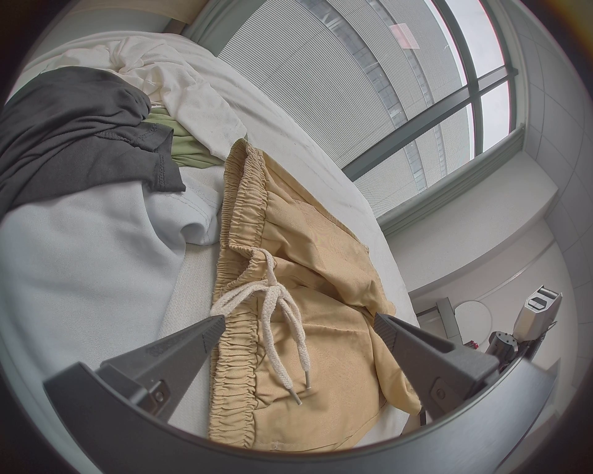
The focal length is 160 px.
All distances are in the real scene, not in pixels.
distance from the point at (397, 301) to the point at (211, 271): 679 mm
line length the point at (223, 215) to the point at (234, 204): 15 mm
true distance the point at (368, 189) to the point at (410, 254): 966 mm
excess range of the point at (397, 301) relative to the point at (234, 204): 399 mm
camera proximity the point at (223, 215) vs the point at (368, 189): the point at (223, 215)
